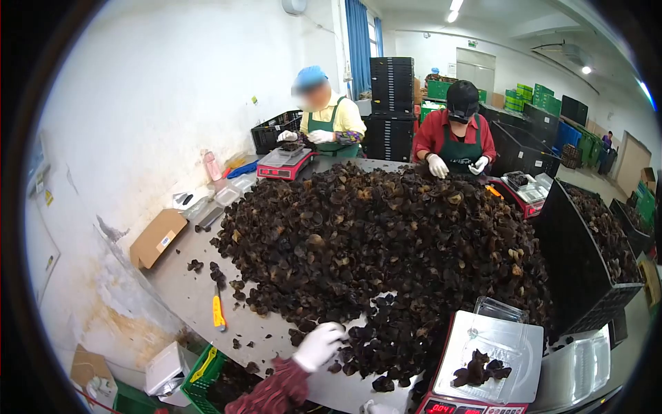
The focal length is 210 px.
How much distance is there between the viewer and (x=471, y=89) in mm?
795

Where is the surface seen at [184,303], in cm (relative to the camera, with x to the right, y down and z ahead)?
(-64.6, 33.5, 59.0)

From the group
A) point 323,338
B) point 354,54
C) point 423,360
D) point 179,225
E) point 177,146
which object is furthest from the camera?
point 354,54

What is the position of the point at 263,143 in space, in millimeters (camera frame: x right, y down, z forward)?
(-766, -659, 1675)

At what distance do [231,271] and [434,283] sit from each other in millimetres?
728

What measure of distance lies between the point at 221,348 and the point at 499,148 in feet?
6.715

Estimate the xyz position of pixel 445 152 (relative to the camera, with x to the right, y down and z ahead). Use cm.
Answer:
(57.4, -38.9, 113.2)

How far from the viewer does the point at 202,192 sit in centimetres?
117.6

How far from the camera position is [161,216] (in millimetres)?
850

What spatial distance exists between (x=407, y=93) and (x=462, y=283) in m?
2.860

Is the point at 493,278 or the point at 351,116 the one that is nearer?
the point at 493,278

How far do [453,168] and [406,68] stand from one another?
211.1cm

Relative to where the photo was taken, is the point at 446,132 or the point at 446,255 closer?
the point at 446,255

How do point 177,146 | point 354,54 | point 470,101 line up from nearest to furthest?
point 470,101 < point 177,146 < point 354,54

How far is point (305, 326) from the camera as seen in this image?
546mm

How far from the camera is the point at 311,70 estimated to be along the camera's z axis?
1.094 meters

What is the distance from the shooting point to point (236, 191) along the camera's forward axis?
1.129 meters

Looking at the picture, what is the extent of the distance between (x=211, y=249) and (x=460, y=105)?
1372mm

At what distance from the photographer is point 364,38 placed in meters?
3.265

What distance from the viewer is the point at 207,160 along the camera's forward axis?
1.234m

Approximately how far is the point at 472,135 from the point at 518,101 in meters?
5.607

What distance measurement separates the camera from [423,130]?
3.724ft
